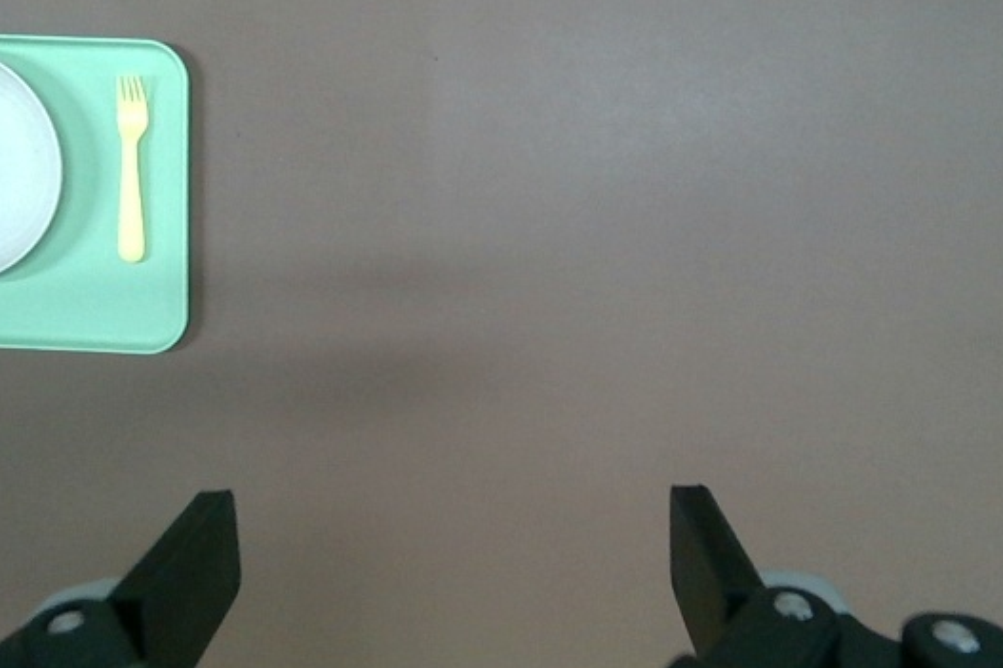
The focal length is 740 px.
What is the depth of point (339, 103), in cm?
62.0
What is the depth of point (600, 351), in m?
0.634
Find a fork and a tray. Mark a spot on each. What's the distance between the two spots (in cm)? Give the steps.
Fork: pixel (132, 103), depth ≈ 61.7 cm
Tray: pixel (69, 295), depth ≈ 63.2 cm
Gap in the image plane ≈ 17.5 cm
Depth gap = 63.2 - 61.7 = 1.5 cm
Distance = √(gap in the image plane² + depth gap²) = √(17.5² + 1.5²) = 17.6 cm
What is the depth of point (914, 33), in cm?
60.7
